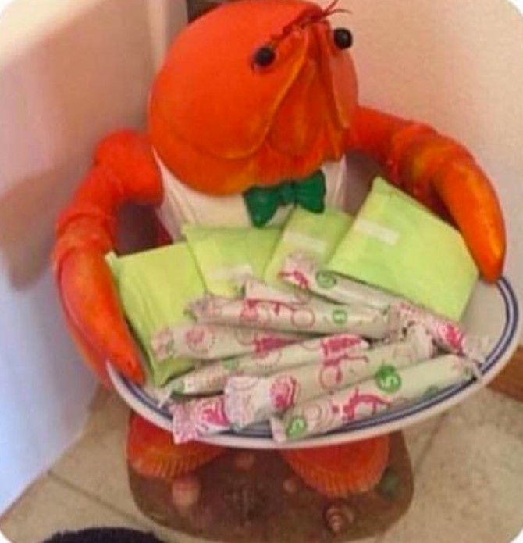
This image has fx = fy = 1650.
the green bow tie long side ... 2 inches
the pink floral wrapper at pixel [318, 379] real-world length ... 5 inches
the pink floral wrapper at pixel [318, 379] depth from viewpoint ... 40 inches
